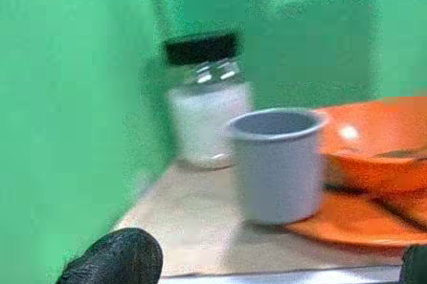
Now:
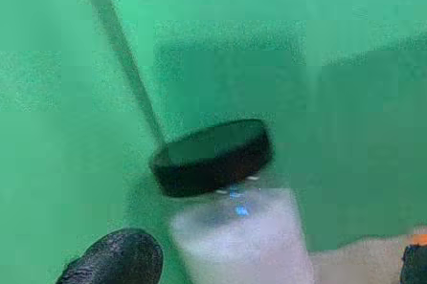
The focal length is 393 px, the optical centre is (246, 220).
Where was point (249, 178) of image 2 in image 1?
[221, 60]
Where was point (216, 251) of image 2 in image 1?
[193, 106]
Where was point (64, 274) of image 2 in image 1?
on the gripper
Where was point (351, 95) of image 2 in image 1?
[296, 28]
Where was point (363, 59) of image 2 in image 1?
[306, 5]
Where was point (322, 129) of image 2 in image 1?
[275, 49]
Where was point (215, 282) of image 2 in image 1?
[190, 130]
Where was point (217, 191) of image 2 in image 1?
[200, 64]
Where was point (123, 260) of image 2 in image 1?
on the gripper
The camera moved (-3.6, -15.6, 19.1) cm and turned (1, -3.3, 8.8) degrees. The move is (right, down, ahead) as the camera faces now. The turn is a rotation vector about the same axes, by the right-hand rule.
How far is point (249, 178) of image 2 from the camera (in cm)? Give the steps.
Match in image 1: (221, 60)
Lens distortion: small
Corrected for the turn = (221, 60) rotated by (-1, 3.3, -8.8) degrees = (220, 72)
Shift in y = 72 - 178 = -106 px
Pixels from centre = 72 - 220 = -148 px
Depth = (focal length × move down - pixels from centre × move ahead) / shift = (393 × (-15.6) - (-148) × 19.1) / (-106) = (-6130.8 - (-2826.8)) / (-106) = -3304 / (-106) = 31.2 cm
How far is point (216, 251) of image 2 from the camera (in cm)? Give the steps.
Match in image 1: (193, 106)
Lens distortion: small
Corrected for the turn = (193, 106) rotated by (-1, 3.3, -8.8) degrees = (200, 122)
Shift in y = 122 - 251 = -129 px
Pixels from centre = 122 - 220 = -98 px
Depth = (focal length × move down - pixels from centre × move ahead) / shift = (393 × (-15.6) - (-98) × 19.1) / (-129) = (-6130.8 - (-1871.8)) / (-129) = -4259 / (-129) = 33.0 cm
